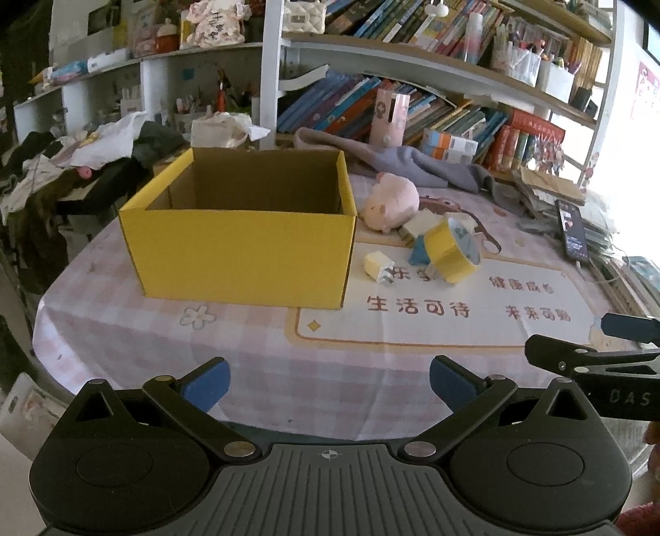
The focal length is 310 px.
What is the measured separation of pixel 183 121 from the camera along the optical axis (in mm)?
812

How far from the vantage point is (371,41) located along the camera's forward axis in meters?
0.583

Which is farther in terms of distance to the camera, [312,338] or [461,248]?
[461,248]

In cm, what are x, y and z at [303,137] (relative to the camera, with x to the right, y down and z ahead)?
(-6.6, -35.0, 67.1)

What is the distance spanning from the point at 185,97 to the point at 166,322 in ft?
3.161

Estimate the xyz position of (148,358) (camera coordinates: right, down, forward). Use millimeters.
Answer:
(-221, 89, 318)

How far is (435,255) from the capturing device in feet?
1.271

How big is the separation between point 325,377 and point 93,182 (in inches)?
27.70

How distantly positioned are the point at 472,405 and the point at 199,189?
1.641ft

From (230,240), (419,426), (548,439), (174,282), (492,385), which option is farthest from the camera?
(419,426)

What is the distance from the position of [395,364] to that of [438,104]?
2.448ft

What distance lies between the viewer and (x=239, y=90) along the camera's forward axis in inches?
32.46

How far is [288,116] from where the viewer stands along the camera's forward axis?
761mm

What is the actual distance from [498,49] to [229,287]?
0.862 meters

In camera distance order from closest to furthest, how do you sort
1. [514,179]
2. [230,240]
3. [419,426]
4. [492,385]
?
[492,385] < [230,240] < [419,426] < [514,179]

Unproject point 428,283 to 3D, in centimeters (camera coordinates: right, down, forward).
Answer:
(13.3, -0.1, 40.7)

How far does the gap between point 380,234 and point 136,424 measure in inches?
18.28

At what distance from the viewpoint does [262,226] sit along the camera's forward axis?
0.275 metres

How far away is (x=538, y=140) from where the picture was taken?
0.698 metres

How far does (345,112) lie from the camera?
745 millimetres

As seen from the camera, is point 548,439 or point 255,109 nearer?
point 548,439

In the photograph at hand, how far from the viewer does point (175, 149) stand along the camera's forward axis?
2.057 feet
